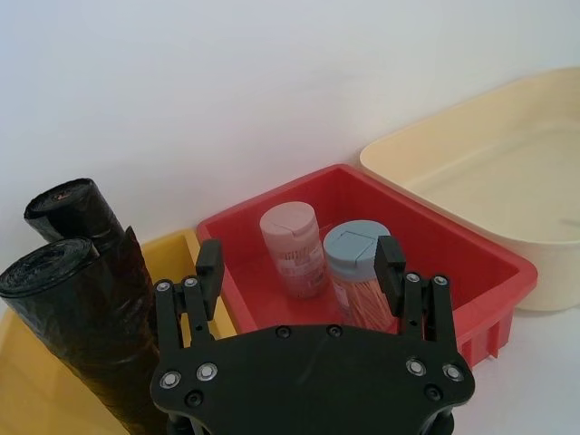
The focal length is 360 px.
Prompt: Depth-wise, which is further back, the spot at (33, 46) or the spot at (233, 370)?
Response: spot at (33, 46)

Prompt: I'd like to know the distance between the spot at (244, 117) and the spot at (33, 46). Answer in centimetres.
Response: 17.5

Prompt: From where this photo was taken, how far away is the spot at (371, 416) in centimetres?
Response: 8.8

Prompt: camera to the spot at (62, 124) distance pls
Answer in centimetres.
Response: 28.6

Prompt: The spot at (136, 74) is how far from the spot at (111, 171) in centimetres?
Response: 8.6

